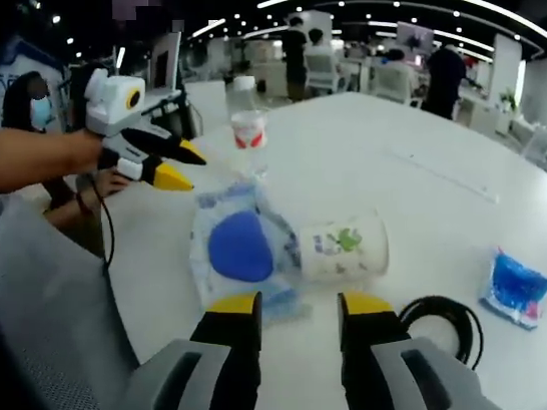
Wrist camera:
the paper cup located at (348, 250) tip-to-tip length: 0.08 m
